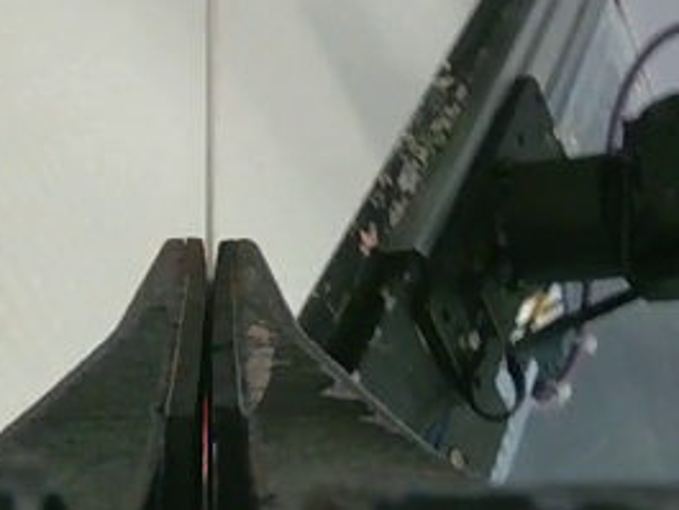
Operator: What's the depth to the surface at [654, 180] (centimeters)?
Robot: Its depth is about 50.1 cm.
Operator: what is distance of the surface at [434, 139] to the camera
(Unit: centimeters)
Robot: Somewhere near 54.1 cm.
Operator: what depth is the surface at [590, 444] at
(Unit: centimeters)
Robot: Looks like 66.2 cm.
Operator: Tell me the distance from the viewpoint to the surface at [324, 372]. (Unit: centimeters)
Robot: It's roughly 9.8 cm from the lens.
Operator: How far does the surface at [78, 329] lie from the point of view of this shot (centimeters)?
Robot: The camera is 32.7 cm from the surface at [78, 329].
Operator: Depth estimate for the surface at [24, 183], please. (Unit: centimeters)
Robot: I'd say 31.2 cm.
